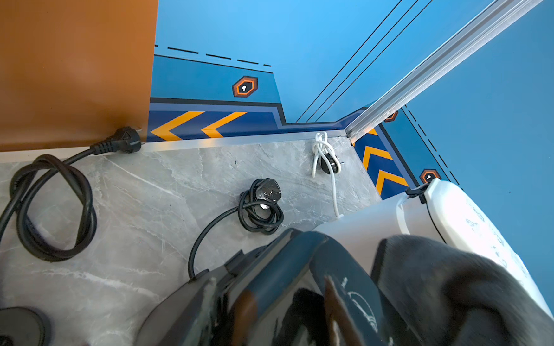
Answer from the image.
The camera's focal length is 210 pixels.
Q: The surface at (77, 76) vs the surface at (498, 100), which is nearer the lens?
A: surface at (77, 76)
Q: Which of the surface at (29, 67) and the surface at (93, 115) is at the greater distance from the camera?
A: surface at (93, 115)
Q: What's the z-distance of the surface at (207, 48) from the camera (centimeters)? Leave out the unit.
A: 25.2
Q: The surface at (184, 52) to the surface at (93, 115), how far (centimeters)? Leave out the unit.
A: 14.2
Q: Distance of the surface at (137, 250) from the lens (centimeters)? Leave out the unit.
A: 26.7
